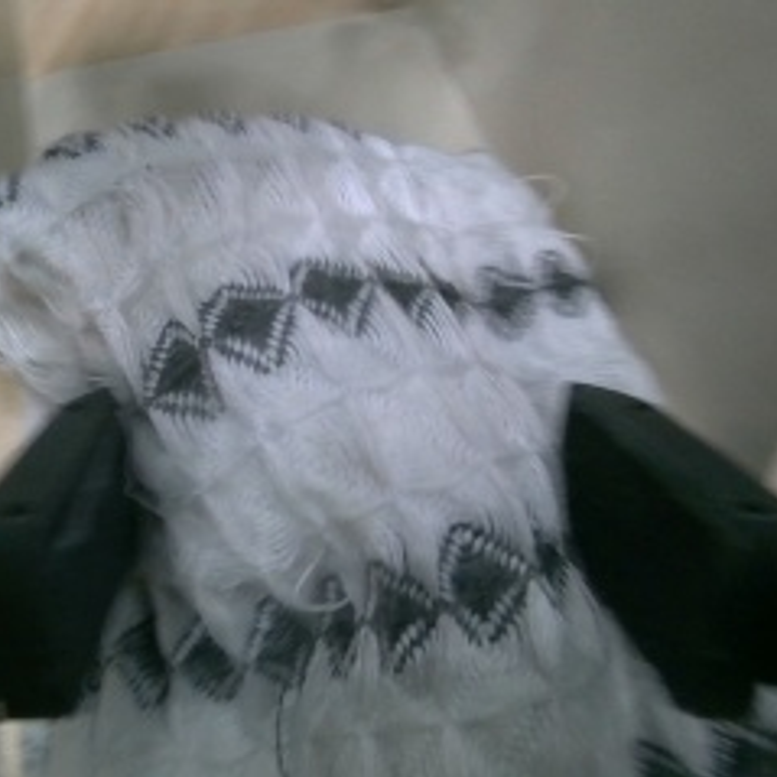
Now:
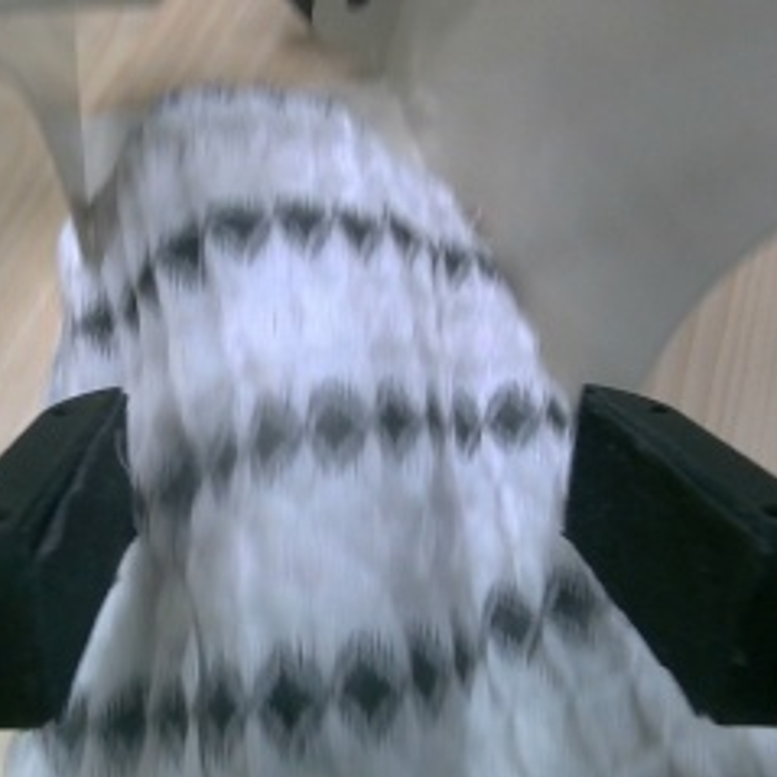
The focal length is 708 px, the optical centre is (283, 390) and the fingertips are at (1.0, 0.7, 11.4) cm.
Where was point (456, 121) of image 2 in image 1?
[514, 61]
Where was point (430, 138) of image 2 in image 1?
[476, 72]
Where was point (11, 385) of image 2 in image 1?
out of view
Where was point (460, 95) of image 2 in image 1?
[517, 29]
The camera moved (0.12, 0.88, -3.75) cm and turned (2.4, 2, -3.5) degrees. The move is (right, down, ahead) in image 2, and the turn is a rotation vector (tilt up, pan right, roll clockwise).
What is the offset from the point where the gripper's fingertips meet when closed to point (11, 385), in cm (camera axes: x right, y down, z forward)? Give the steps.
Match in image 1: out of view, so can't triangulate
Depth ≈ 14.8 cm
Right of the camera = (x - centre x) · depth / focal length = (11 - 283) · 14.8 / 708 = -5.7 cm
Down from the camera = (y - centre y) · depth / focal length = (385 - 390) · 14.8 / 708 = -0.1 cm
Offset = (right, down, depth) - fingertips = (-5.7, -0.1, 14.8) - (1.0, 0.7, 11.4) = (-6.7, -0.8, 3.4) cm
Between the fingers? no
